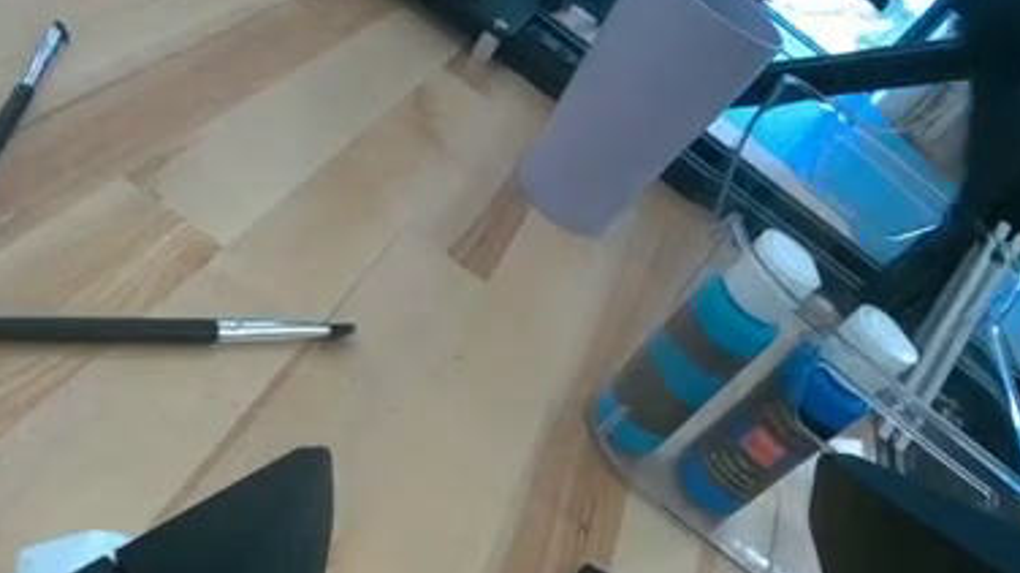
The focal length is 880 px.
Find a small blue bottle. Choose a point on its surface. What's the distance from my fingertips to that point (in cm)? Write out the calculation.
Where the fingertips would meet: at (578, 485), depth ≈ 11.0 cm
Small blue bottle: at (722, 327), depth ≈ 31.1 cm
Forward = object depth - fingertip depth = 31.1 - 11.0 = 20.1 cm
Right of the fingertips ≈ 7.0 cm
Down from the fingertips ≈ -2.1 cm
Total distance = √(forward² + right² + down²) = √(20.1² + 7.0² + (-2.1)²) = 21.4 cm
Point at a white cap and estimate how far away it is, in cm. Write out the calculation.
Pixel: (777, 259)
Opposite edges: (741, 308), (801, 248)
Apparent size = √((801 - 741)² + (308 - 248)²) = 85 px
Actual size ≈ 3.0 cm
Depth = focal length · actual size / apparent size = 880 · 3.0 / 85 = 31.1 cm
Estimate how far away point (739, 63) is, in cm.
38.7
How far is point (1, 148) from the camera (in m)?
0.286
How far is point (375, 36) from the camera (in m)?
0.490
